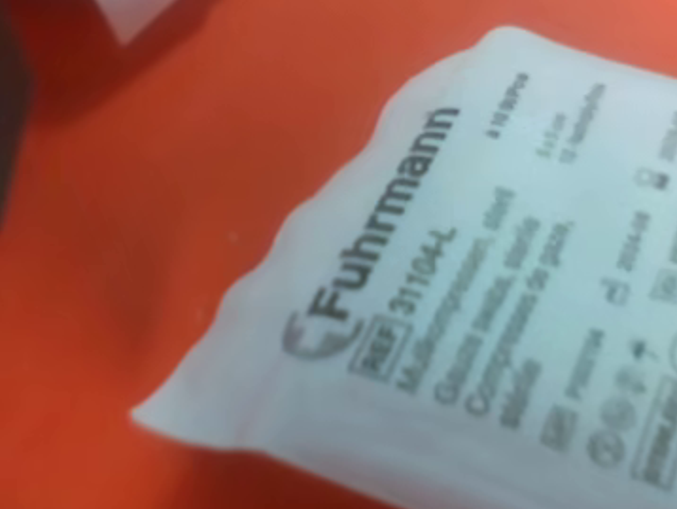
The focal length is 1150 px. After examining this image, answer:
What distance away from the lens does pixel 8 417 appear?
158 millimetres

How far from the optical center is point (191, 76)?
19.6 centimetres

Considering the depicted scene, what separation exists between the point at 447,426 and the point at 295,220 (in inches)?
1.68

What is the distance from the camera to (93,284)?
0.17 metres

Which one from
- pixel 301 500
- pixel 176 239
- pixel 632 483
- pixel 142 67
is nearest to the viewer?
pixel 632 483

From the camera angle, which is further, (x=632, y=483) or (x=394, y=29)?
(x=394, y=29)

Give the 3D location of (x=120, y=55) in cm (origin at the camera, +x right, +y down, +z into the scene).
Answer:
(-3.7, -3.4, 20.0)

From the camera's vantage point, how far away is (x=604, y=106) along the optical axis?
147mm

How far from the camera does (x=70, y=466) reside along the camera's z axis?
0.15 m

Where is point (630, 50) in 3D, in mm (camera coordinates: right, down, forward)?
(50, -35, 194)

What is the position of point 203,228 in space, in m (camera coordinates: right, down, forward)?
(-0.020, -0.004, 0.176)

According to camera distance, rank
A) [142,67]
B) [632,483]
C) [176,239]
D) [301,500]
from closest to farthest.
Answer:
[632,483], [301,500], [176,239], [142,67]

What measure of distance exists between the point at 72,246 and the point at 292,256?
0.04 meters

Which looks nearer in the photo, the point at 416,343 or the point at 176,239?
the point at 416,343

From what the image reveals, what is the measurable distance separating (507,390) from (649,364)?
0.052 feet

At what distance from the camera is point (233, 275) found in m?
0.17

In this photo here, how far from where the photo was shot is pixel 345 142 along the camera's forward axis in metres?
0.18

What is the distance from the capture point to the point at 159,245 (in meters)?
0.17

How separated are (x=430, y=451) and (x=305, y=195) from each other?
2.64 inches

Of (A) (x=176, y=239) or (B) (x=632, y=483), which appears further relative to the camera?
(A) (x=176, y=239)

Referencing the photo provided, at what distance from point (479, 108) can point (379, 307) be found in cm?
3.3

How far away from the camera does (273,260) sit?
0.486ft
